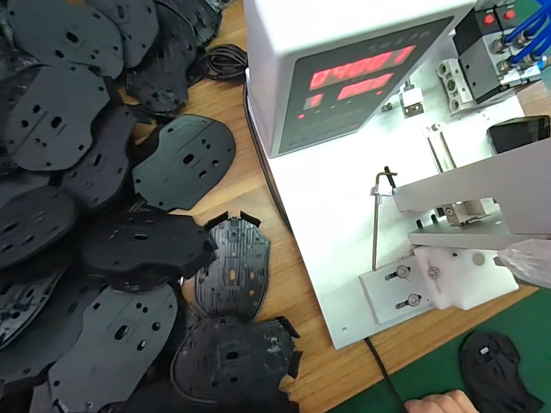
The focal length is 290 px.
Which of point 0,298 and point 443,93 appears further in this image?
point 443,93

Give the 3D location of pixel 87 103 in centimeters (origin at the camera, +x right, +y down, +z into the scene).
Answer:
(-18.4, -10.1, 29.0)

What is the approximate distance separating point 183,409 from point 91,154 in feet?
0.856

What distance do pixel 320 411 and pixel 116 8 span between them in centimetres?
47.5

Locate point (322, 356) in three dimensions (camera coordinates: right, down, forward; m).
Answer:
(0.051, 0.161, 0.316)

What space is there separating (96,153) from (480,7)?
398 millimetres

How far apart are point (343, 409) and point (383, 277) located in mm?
172

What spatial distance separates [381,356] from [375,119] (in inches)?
10.42

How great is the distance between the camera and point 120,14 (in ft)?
1.001

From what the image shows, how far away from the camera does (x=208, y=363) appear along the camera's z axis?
28.1cm

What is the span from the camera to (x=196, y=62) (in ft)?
1.064

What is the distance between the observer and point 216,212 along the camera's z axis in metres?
0.318

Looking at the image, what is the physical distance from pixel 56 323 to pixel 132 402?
0.099m

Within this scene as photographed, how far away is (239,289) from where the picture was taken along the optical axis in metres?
0.316

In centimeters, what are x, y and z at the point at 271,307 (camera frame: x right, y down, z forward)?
(-0.4, 10.9, 31.7)

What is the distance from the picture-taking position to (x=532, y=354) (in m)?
0.369

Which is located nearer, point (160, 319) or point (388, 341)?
point (160, 319)

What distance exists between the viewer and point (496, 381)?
349mm

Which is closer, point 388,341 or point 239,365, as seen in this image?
point 239,365

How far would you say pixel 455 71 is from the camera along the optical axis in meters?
0.303

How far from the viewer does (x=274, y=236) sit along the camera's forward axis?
0.327 meters
